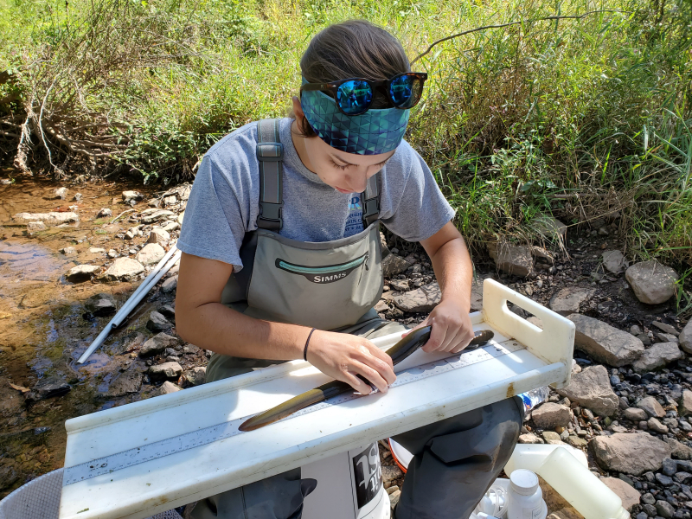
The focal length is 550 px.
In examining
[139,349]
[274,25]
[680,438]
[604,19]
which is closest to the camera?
[680,438]

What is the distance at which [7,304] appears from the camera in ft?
12.2

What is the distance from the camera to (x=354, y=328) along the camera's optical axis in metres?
2.16

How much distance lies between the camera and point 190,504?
2.11 m

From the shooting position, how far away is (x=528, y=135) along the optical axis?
367cm

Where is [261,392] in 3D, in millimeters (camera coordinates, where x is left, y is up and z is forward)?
(260, -409, 1682)

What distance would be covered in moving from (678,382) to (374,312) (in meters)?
1.61

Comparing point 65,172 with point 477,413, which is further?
point 65,172

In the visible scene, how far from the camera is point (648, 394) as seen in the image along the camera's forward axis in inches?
104

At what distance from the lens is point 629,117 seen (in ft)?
11.7

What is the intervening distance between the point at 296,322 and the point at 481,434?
75 cm

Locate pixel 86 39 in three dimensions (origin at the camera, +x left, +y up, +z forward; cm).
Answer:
(289, 245, 607)

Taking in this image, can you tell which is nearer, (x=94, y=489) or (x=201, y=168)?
(x=94, y=489)

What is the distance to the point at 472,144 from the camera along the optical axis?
12.8 ft

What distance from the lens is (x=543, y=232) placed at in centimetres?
348

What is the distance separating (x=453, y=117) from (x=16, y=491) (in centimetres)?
334

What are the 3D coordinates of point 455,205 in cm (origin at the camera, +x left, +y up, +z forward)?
(-72, 36, 361)

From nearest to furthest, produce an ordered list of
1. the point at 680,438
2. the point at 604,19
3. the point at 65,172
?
the point at 680,438, the point at 604,19, the point at 65,172

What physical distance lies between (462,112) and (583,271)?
4.60 ft

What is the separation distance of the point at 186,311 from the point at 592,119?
311 cm

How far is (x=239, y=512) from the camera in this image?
1446mm

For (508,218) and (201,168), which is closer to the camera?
(201,168)

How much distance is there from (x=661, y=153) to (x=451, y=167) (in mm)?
1289
